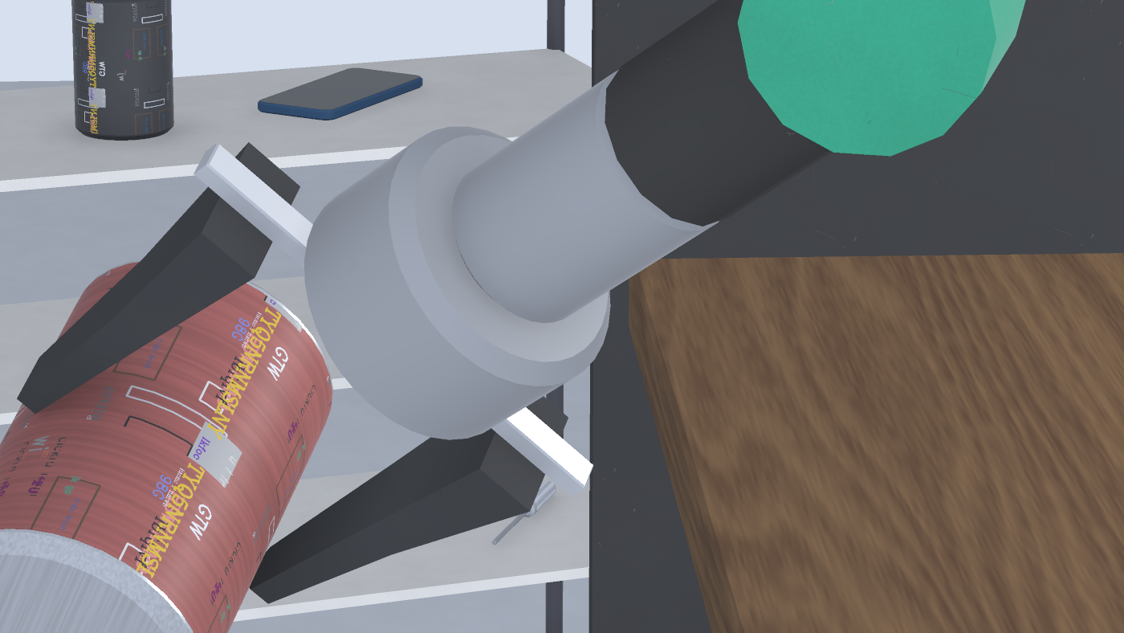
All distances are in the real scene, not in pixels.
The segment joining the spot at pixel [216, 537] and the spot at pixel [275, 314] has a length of 72 mm.
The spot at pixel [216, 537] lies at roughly 1047 mm from the camera.
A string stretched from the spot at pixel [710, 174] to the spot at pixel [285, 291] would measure 2439 mm.
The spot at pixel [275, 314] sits 1090 mm from the camera.
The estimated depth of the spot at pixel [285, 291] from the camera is 3343 mm.
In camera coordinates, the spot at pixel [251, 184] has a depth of 992 mm.
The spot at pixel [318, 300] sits 979 mm from the camera.
